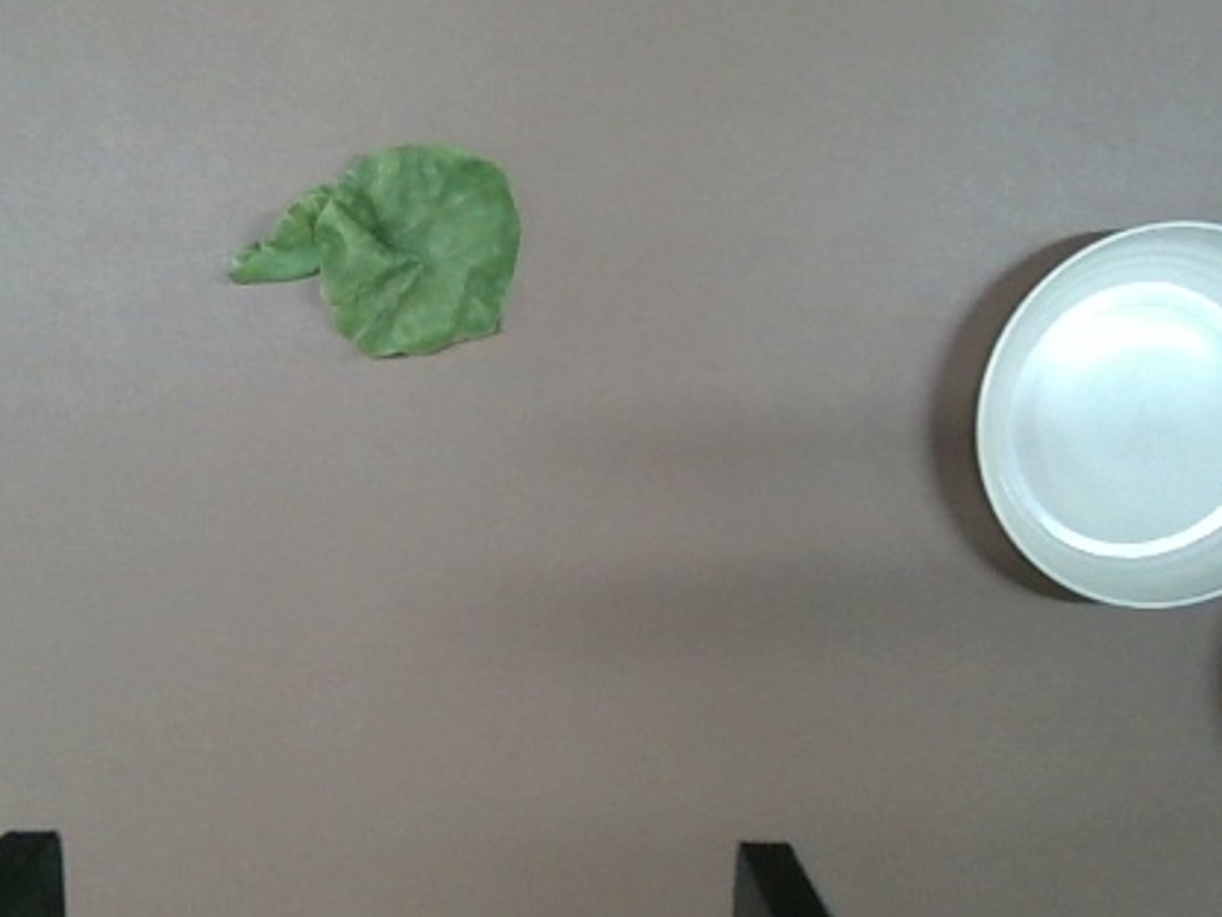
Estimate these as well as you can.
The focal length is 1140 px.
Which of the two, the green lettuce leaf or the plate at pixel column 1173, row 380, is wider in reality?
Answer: The plate.
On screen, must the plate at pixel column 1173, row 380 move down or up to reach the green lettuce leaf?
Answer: Up.
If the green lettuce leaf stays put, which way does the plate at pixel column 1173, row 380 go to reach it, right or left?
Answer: Left.
